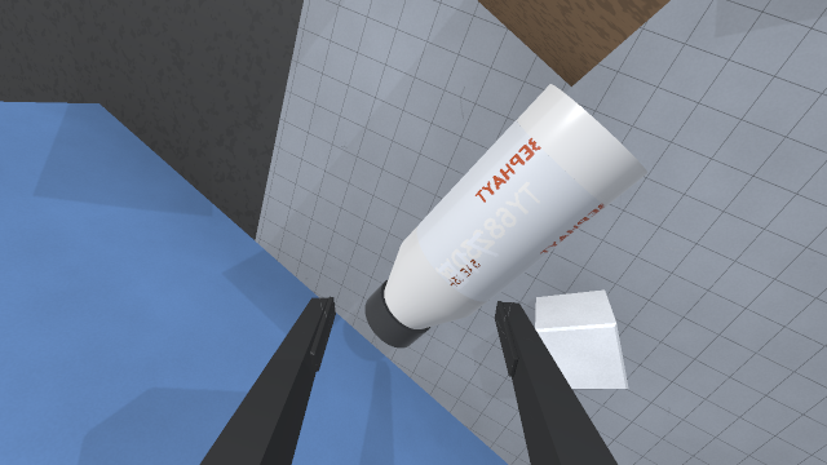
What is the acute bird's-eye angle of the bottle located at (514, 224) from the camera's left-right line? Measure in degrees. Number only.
50
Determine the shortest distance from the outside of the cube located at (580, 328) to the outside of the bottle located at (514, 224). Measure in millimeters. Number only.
19
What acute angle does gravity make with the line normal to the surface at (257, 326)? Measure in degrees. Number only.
90
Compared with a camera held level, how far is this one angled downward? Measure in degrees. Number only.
63
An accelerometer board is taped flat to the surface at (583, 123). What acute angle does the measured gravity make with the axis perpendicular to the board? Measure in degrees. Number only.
17
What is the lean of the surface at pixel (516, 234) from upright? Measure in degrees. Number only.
77
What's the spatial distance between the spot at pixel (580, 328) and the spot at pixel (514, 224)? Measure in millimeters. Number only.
53
